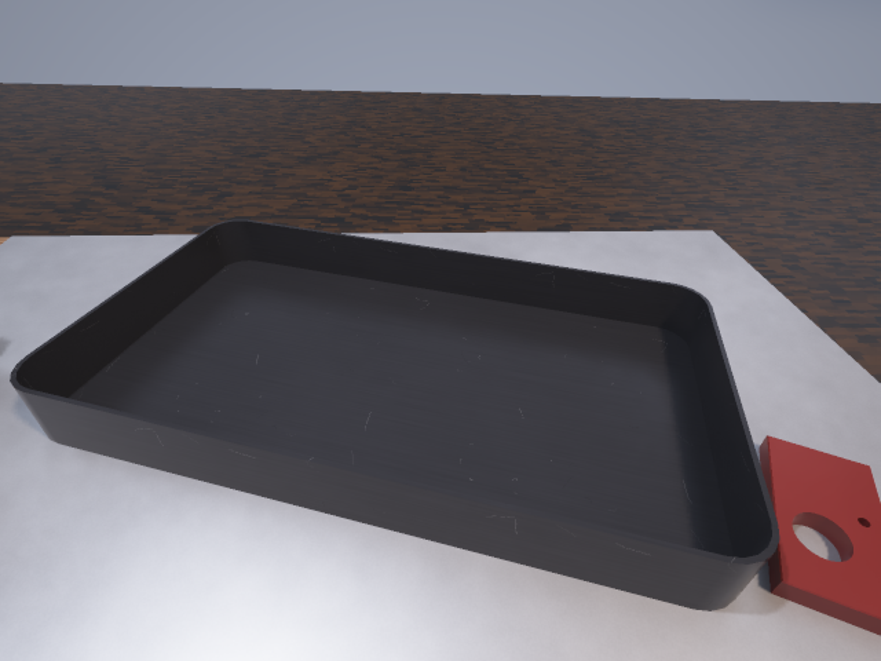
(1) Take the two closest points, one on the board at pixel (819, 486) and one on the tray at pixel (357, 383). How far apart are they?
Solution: 1.0 cm
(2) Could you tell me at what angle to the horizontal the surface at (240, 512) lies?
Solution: 0 deg
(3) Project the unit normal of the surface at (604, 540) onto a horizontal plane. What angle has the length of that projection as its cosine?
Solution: 1 deg
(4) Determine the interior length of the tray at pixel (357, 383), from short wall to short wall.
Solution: 32.0 cm
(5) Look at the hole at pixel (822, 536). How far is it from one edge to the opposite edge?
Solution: 2.1 cm
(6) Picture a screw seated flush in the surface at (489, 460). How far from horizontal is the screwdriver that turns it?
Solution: 90 deg
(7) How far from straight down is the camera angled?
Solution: 52 deg
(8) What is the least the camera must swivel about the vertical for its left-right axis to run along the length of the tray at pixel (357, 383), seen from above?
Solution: 15 deg
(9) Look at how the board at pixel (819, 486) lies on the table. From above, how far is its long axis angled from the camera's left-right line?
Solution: 66 deg
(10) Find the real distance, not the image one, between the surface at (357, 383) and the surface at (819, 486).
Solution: 22.1 cm
